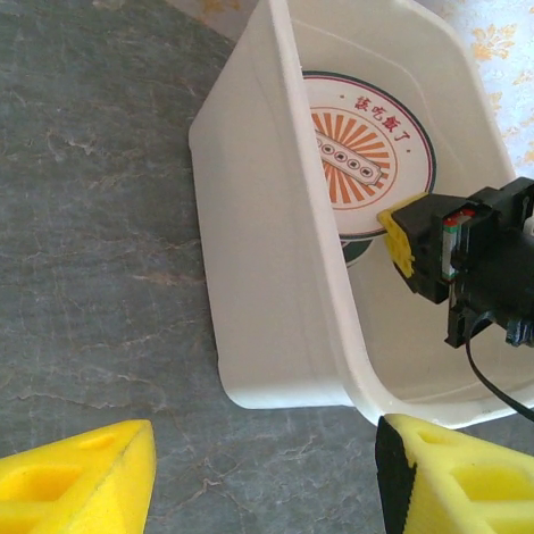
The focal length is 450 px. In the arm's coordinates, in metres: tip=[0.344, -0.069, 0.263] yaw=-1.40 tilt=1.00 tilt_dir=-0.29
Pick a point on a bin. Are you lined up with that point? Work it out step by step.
Bin: pixel (266, 227)
Spot straight below the gripper: (51, 457)
Error right in the picture ≈ 0.091 m
Error up in the picture ≈ 0.141 m
Picture right, in the arm's axes = (cos(yaw), sin(yaw)) = (cos(-1.40), sin(-1.40)) = (0.170, -0.985)
Picture up, in the arm's axes = (-sin(yaw), cos(yaw)) = (0.985, 0.170)
Move = error right × picture right + error up × picture up = 0.091 × (0.170, -0.985) + 0.141 × (0.985, 0.170) = (0.154, -0.066) m
Goal = tip + move = (0.344, -0.069) + (0.154, -0.066) = (0.498, -0.135) m
Length of the move = √(0.154² + (-0.066)²) = 0.168 m
Lined up (within 0.02 m)? 0.168 ≥ 0.02, so no
